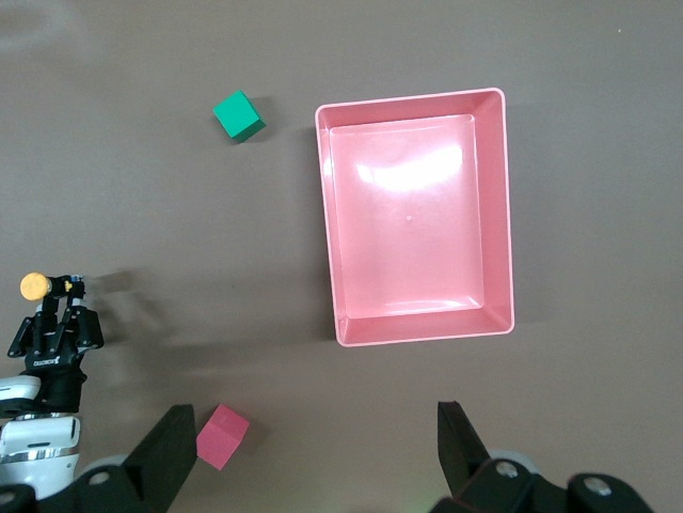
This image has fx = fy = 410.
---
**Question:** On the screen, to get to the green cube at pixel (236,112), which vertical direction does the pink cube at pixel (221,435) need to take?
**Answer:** up

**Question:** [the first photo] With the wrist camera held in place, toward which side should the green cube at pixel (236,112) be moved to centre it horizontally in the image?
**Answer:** right

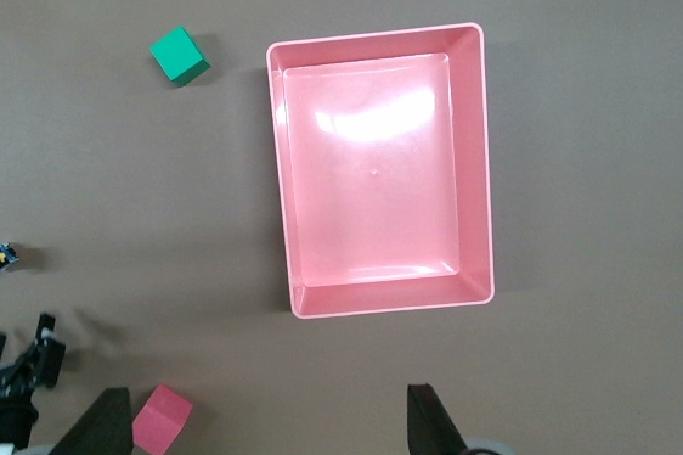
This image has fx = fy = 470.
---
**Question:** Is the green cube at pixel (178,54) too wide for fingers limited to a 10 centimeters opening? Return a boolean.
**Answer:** false

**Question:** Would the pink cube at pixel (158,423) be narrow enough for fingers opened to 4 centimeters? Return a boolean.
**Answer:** false

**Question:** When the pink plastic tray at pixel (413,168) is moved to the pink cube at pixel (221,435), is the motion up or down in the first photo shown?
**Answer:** down

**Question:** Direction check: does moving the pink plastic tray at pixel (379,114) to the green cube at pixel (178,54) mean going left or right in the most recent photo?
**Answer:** left

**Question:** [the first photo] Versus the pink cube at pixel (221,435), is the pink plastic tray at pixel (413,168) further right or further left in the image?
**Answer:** right

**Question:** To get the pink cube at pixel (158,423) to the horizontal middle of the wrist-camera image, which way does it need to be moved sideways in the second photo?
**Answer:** right

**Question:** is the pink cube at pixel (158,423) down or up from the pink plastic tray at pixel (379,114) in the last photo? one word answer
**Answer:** down

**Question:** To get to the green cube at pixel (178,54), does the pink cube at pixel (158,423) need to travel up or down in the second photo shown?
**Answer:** up

